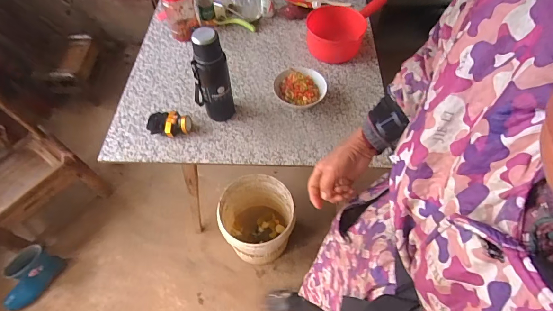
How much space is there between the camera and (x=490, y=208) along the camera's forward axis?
20.8 cm

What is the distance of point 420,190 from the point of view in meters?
0.286

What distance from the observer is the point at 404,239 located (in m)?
0.315

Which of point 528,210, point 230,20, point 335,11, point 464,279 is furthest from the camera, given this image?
point 230,20

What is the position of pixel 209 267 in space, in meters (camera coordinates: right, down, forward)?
(-0.275, 0.460, 1.332)

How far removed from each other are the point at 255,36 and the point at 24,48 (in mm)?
1269

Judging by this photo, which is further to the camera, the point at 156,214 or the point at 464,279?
the point at 156,214

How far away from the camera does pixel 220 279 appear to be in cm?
130.5

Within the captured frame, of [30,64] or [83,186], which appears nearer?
[83,186]

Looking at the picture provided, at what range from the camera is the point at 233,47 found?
1095 millimetres

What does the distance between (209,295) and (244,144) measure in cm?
71.9

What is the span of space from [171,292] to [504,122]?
133.2 cm

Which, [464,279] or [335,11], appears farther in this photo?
[335,11]

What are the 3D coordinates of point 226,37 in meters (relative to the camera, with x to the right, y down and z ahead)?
(-0.176, -0.410, 1.129)

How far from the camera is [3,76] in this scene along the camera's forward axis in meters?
1.597

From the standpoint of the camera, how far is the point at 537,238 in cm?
17.5

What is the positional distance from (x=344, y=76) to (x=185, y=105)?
0.498 meters

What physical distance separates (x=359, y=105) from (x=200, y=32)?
492mm

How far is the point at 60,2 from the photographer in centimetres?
175.9

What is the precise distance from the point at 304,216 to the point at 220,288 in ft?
1.494

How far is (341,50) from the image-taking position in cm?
101.3

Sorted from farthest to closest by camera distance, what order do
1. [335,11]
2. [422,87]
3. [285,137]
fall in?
1. [335,11]
2. [285,137]
3. [422,87]

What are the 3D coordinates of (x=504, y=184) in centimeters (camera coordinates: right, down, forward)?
(14.1, 1.8, 20.1)
